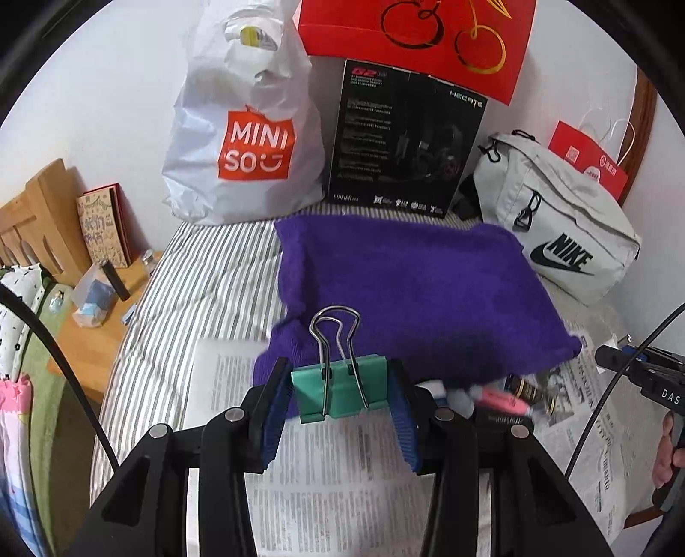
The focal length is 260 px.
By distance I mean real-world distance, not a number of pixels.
> What distance is there between pixel [513, 125] and pixel [512, 181]?
17.5cm
> i need the depth for pixel [141, 242]
53.6cm
> Checking: how far is pixel [401, 405] from my camera right now?
8.4cm
> From where this photo was taken, how far away is pixel [289, 186]?
31.6cm
> In this picture, how far from the camera is pixel [266, 390]?
8.8cm
> Guess how far pixel [343, 441] is from the lens.
19.1cm
> For this image, determine the depth of pixel [512, 181].
31.8cm
